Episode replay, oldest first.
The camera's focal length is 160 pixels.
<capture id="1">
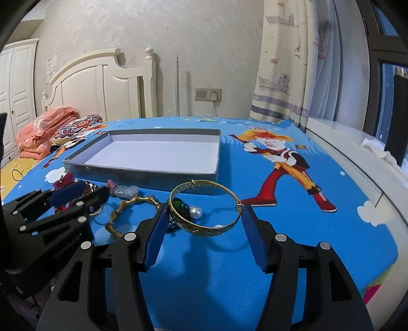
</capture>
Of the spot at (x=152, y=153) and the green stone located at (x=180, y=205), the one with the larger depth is the spot at (x=152, y=153).
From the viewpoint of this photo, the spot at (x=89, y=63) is seventy-eight centimetres away.
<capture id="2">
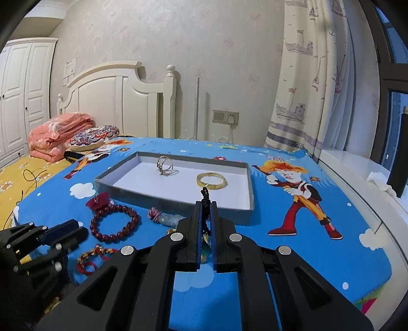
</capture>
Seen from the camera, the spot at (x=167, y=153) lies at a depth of forty-nine centimetres.
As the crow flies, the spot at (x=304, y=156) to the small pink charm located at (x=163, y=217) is fifty-five centimetres.
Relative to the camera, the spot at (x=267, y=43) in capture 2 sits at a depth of seventy-five centimetres.
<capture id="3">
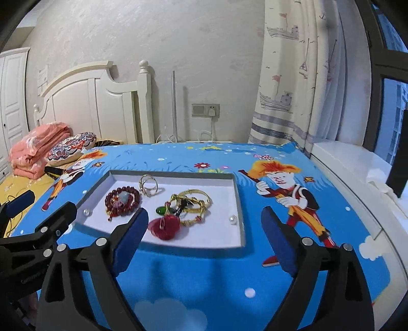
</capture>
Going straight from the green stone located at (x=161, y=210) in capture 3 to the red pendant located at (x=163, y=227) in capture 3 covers five centimetres.
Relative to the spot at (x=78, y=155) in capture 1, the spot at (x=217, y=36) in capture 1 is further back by forty-nine centimetres.
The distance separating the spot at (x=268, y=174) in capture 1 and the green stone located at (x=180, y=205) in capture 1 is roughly sixteen centimetres.
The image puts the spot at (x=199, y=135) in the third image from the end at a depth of thirty-three centimetres.
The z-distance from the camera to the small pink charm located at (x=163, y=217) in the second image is twenty-two centimetres.
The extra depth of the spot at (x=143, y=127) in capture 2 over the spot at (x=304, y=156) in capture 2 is fifty-seven centimetres.
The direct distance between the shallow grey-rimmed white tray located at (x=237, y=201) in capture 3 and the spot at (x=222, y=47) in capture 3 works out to ninety-four centimetres.
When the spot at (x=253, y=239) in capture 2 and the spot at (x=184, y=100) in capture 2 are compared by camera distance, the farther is the spot at (x=184, y=100) in capture 2.
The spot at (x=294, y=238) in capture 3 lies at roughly seven centimetres from the camera.
